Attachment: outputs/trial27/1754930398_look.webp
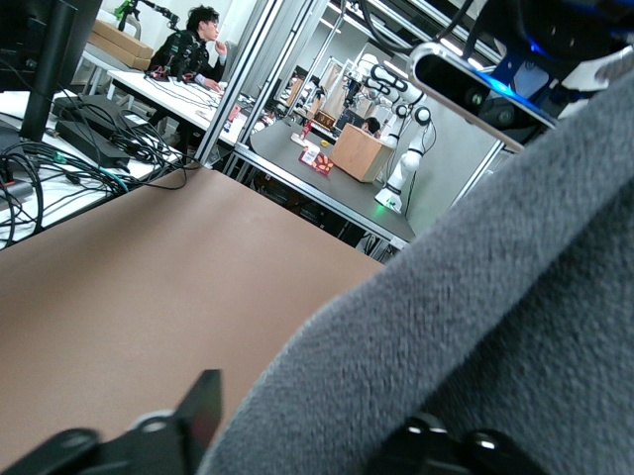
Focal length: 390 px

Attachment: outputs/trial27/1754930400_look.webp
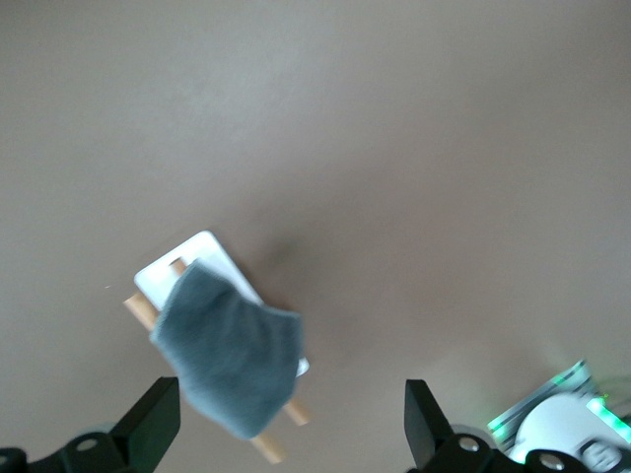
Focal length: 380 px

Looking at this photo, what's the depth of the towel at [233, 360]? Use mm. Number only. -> 388
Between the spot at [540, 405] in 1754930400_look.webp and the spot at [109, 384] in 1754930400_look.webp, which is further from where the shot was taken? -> spot at [540, 405] in 1754930400_look.webp
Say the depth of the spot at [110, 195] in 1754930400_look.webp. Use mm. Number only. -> 429
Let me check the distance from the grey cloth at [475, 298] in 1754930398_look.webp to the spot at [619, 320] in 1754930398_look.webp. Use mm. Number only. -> 57
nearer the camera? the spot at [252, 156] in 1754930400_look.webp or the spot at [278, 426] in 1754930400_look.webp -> spot at [252, 156] in 1754930400_look.webp
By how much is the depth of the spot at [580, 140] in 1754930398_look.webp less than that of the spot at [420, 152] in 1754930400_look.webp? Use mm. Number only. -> 391
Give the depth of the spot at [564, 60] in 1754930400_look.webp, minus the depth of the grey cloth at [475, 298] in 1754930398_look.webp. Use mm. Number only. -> 408
